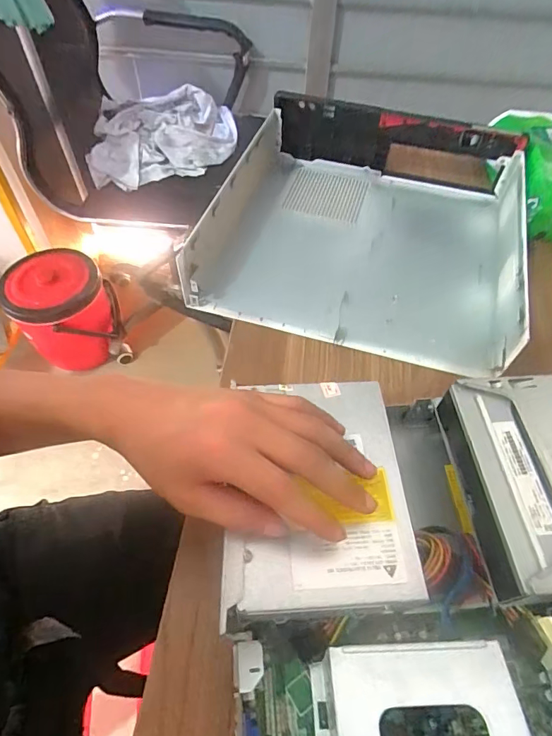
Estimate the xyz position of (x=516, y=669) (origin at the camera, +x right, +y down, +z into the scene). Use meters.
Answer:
(0.159, 0.200, 0.293)

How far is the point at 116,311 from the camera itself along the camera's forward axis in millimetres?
1277

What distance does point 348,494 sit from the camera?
0.828 ft

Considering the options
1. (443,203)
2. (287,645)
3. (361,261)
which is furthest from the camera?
(443,203)

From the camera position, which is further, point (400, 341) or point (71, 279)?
point (71, 279)

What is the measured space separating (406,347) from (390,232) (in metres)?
0.180

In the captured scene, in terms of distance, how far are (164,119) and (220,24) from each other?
0.278 metres

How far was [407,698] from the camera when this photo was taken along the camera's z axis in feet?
0.796

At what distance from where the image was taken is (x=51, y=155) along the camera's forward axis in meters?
1.077

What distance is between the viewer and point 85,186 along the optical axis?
43.09 inches

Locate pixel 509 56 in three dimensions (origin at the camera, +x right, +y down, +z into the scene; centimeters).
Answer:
(64.6, -86.3, 122.4)

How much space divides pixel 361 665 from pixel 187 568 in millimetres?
133

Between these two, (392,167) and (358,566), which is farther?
(392,167)

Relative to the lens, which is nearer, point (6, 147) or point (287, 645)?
point (287, 645)

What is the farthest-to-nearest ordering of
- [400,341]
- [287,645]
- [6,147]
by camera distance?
[6,147]
[400,341]
[287,645]

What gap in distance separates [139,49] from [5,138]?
1.320 feet

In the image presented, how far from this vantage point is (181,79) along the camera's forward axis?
115.9 cm

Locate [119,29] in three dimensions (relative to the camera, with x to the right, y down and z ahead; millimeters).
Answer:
(-363, -786, 1027)

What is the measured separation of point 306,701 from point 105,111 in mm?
1246

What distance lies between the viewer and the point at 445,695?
0.798ft

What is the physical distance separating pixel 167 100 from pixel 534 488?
46.59 inches

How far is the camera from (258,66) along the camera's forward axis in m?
1.174

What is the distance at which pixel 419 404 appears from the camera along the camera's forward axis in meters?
0.379
